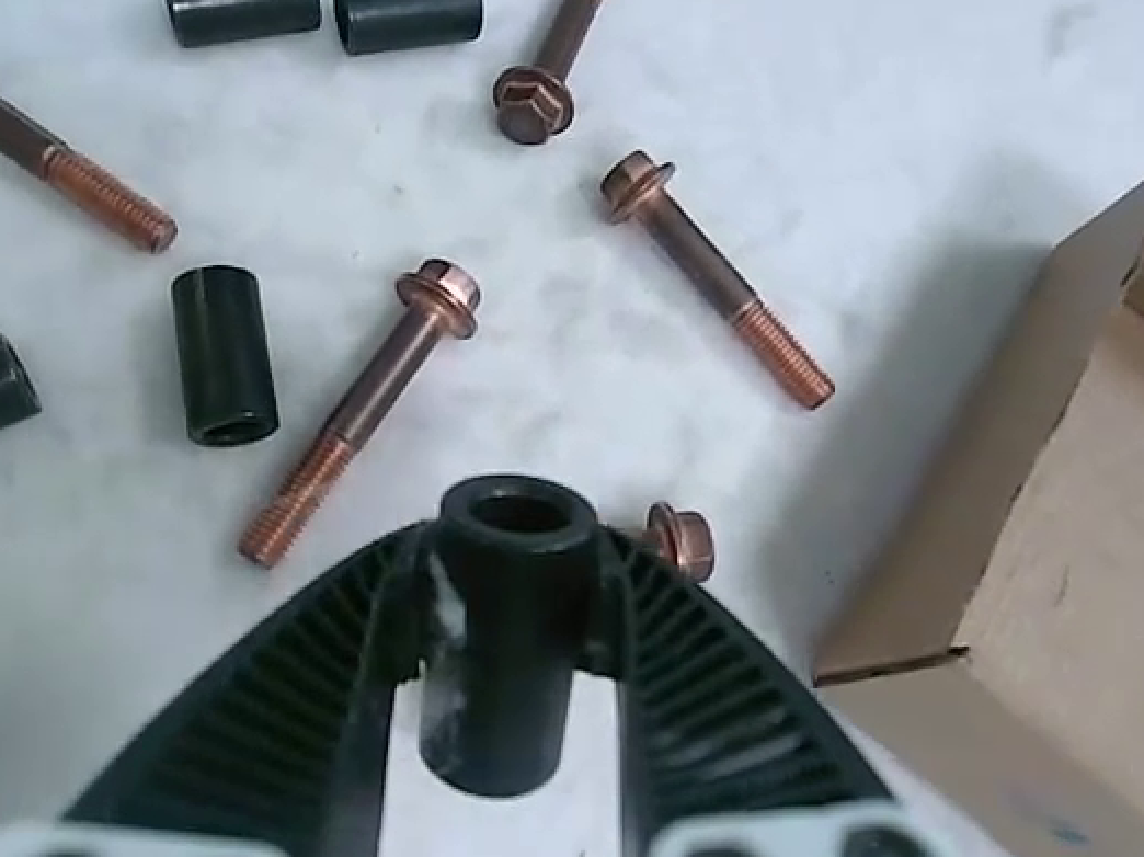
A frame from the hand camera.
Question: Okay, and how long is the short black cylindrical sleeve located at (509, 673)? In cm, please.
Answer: 4.1 cm.

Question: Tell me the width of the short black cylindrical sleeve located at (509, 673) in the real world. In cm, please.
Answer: 1.9 cm.

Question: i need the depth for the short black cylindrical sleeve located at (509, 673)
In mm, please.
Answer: 119 mm.

